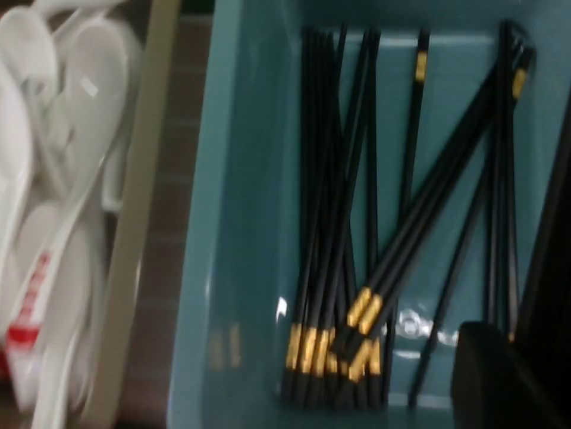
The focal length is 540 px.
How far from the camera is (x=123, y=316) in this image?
9.29 inches

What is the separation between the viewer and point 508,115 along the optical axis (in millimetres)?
327

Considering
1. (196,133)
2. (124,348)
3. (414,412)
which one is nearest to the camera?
(124,348)

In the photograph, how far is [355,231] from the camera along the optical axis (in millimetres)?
322

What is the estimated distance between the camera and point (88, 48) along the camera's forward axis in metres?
0.290

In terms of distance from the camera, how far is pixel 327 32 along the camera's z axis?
0.362 meters

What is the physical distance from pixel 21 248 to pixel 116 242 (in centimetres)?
5.6

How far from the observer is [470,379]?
88mm

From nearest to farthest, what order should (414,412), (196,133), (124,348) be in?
(124,348), (414,412), (196,133)

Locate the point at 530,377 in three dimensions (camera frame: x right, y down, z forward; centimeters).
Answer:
(4.0, 2.6, 8.5)

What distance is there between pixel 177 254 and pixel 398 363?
0.146 m

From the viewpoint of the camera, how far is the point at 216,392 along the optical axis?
236 millimetres

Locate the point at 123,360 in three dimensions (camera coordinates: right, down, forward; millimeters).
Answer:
(-68, 61, 231)

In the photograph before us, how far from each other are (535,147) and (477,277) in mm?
89

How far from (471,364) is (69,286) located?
0.220 m

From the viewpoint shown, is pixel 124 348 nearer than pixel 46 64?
Yes

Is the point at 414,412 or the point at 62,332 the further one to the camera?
the point at 414,412

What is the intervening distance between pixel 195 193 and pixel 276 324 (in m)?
0.101

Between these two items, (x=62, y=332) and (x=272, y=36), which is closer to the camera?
(x=62, y=332)

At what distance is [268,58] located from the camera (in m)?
0.314

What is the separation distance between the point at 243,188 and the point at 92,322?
0.096 m

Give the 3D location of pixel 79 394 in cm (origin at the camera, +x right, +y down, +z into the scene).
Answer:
(-8.9, 7.9, 24.2)

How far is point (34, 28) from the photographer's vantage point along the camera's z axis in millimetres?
295
